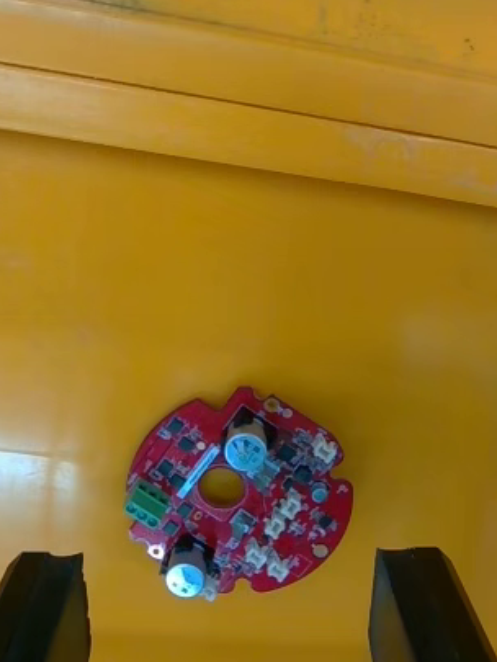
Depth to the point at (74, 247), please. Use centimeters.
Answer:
23.1 cm
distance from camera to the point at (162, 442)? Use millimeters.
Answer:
263 mm
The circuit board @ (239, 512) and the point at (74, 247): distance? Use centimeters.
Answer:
12.8 cm
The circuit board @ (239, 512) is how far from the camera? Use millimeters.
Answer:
273 mm
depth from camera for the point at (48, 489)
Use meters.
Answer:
0.273 m
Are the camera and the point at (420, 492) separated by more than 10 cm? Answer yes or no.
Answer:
yes
